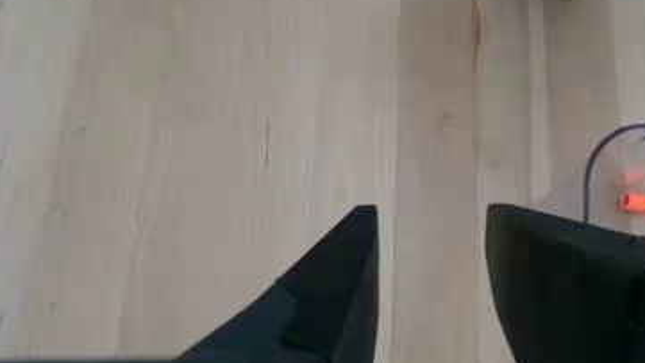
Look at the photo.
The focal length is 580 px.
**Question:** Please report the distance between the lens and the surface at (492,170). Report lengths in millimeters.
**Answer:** 339 millimeters

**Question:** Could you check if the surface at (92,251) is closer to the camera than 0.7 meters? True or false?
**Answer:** True

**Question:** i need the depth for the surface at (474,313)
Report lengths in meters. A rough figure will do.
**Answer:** 0.32 meters

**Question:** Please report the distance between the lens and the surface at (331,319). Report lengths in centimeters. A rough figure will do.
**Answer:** 7 centimeters

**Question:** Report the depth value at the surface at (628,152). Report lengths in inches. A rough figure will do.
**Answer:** 13 inches

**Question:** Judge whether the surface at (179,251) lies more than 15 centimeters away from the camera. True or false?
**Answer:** True

